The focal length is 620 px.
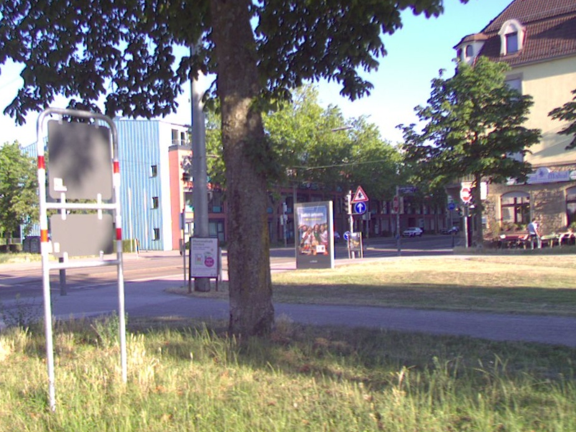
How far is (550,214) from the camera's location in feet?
136

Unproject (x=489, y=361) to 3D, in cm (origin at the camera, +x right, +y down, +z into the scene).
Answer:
(189, 135, 622)

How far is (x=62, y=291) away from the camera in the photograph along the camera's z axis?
60.1ft

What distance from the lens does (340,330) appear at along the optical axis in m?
8.08

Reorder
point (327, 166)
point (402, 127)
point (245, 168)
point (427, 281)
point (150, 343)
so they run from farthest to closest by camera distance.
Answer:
point (327, 166) > point (402, 127) > point (427, 281) > point (150, 343) > point (245, 168)

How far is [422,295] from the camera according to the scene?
42.6 ft

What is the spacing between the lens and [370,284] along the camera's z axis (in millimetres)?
15879

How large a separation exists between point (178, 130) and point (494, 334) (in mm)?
60760

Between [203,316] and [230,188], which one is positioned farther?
[203,316]

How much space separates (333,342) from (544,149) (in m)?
38.1

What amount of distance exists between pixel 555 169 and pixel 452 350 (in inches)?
1484

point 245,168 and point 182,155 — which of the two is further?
point 182,155

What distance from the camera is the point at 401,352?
674cm

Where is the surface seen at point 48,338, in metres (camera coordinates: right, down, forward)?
(-3.17, 1.57, 7.78)

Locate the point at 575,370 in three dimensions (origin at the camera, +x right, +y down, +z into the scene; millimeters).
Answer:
(2505, 1339, 5892)

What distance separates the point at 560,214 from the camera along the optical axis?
41140mm

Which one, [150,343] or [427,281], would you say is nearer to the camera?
[150,343]

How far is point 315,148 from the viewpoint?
67024 mm

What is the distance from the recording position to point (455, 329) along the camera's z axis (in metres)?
8.18

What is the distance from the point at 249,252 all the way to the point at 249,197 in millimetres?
572

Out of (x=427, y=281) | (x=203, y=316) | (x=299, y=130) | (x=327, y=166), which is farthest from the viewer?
(x=327, y=166)

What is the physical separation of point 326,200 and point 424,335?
74563mm

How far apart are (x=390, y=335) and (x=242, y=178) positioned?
2.63 m
